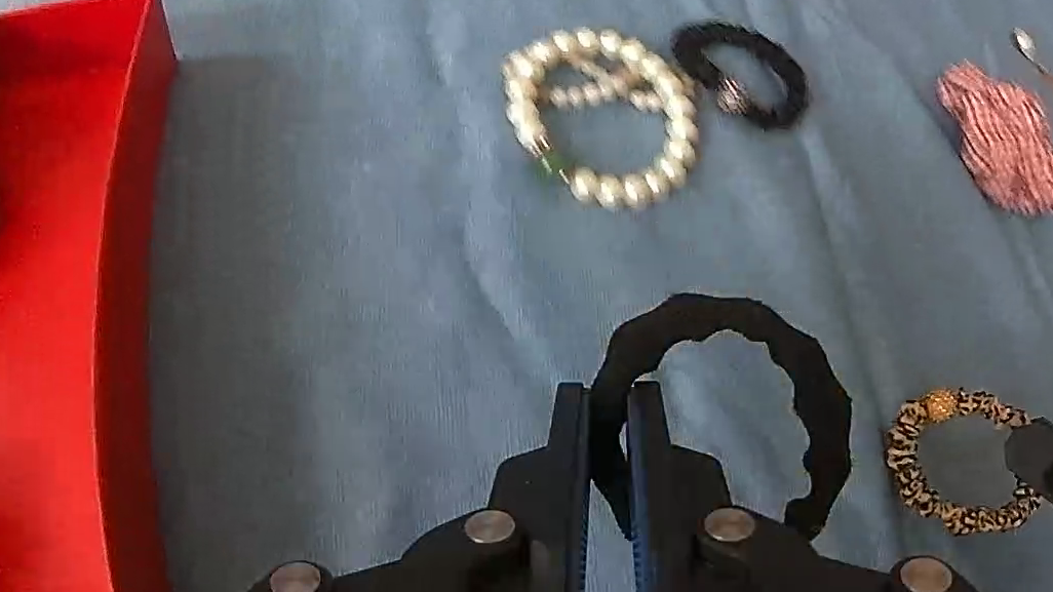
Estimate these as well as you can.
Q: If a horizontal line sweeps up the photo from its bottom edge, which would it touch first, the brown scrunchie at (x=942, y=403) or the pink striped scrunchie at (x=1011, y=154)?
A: the brown scrunchie
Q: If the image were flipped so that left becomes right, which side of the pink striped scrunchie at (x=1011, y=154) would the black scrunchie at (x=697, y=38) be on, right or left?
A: right
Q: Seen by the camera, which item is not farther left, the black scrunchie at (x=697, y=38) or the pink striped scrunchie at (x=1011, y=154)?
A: the pink striped scrunchie
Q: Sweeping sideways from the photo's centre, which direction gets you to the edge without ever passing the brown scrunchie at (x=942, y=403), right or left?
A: left
